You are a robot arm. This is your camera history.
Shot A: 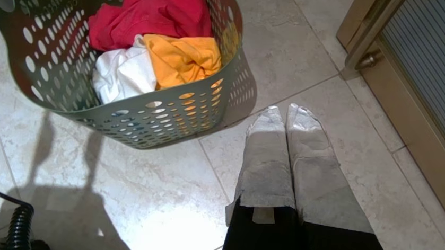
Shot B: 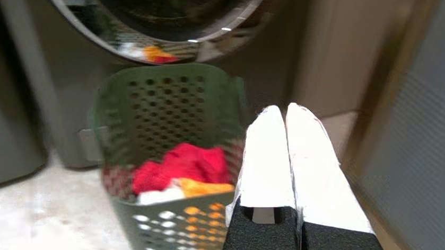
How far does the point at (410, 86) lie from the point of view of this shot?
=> The distance between the lens and the point at (410, 86) is 63.0 centimetres.
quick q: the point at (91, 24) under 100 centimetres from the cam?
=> Yes
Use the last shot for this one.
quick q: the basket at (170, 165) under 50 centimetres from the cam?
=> No
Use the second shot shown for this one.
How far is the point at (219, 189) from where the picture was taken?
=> From the lens, the point at (219, 189) is about 76.2 centimetres away.
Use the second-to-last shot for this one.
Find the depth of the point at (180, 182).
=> Relative to the camera, the point at (180, 182) sits at a depth of 64.7 centimetres.
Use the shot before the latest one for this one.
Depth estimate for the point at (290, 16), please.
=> The camera sees the point at (290, 16) at a depth of 75.3 centimetres.
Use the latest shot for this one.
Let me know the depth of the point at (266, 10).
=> The z-distance from the camera to the point at (266, 10) is 81.0 centimetres.
